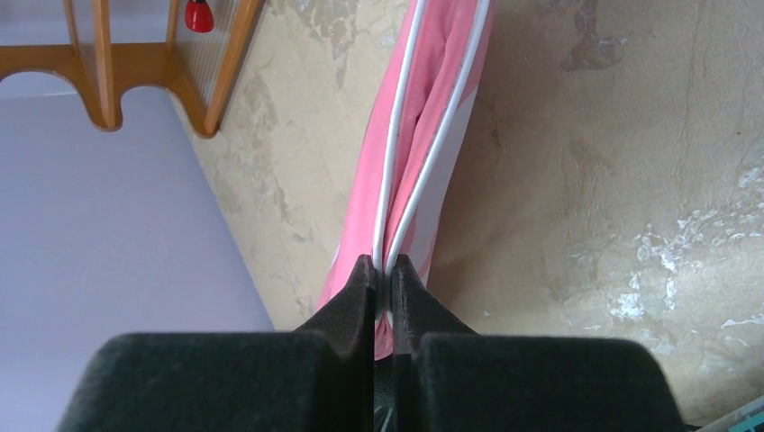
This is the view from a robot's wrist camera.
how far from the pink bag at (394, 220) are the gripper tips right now The fingertips are 2.4 cm from the pink bag at (394, 220).
